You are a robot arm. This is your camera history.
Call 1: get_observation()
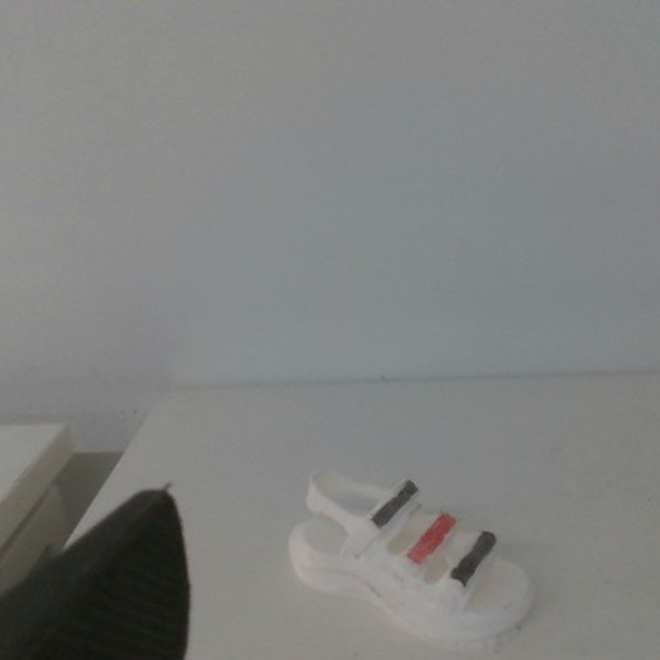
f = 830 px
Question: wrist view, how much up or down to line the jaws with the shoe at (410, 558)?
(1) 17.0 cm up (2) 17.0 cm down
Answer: 2

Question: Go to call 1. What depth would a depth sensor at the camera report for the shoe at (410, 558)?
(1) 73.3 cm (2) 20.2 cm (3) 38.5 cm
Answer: 3

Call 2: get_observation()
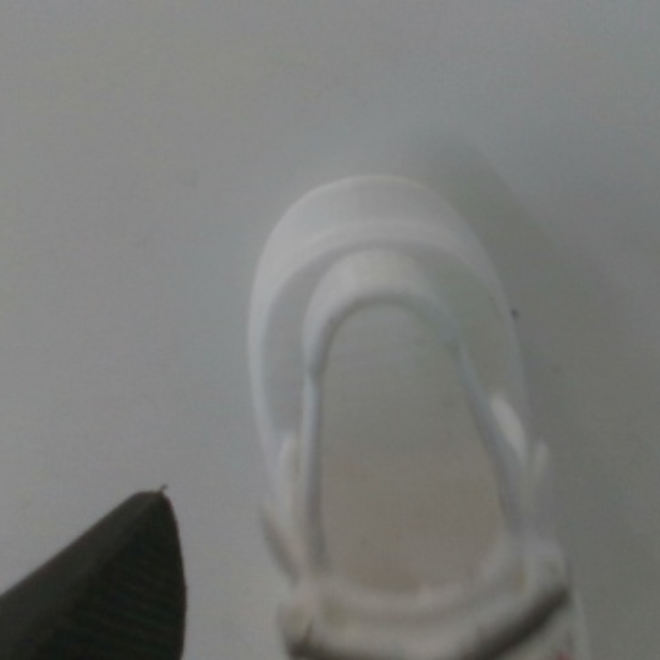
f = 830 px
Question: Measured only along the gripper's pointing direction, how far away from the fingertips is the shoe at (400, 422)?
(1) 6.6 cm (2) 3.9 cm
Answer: 2

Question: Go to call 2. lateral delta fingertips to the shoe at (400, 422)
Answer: 0.6 cm to the left

